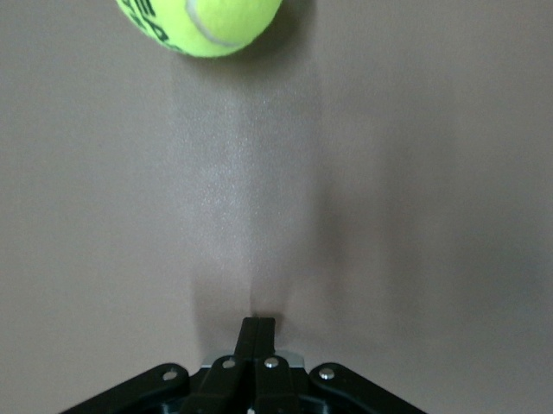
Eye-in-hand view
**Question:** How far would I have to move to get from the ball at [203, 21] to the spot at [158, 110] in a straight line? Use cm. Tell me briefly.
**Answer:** Approximately 6.0cm.

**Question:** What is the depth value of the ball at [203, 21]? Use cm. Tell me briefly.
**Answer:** Roughly 10.4cm from the viewpoint.

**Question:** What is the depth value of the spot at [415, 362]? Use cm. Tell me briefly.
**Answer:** The spot at [415, 362] sits about 15.3cm away.

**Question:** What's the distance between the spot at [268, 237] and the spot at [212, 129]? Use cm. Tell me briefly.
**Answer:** About 5.5cm apart.

